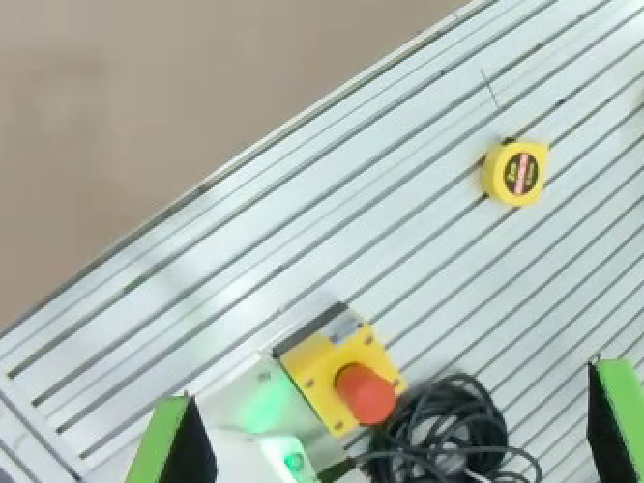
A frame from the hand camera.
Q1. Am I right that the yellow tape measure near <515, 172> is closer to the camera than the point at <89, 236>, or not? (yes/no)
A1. No.

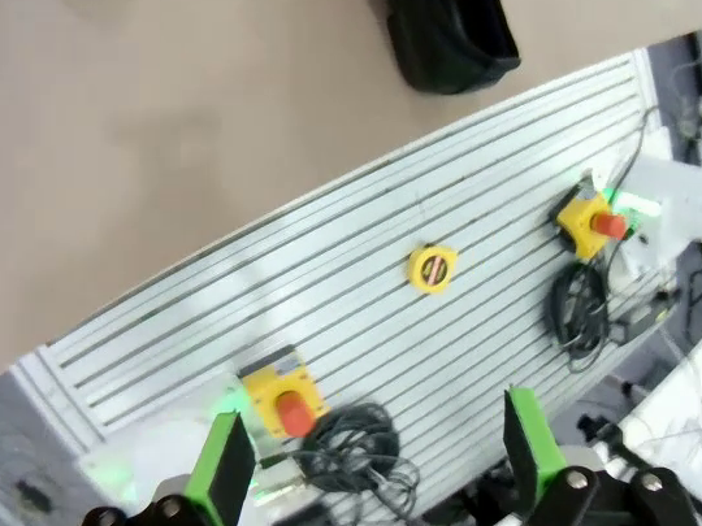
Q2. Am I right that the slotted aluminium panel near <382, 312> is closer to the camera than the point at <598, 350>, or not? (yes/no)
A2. Yes.

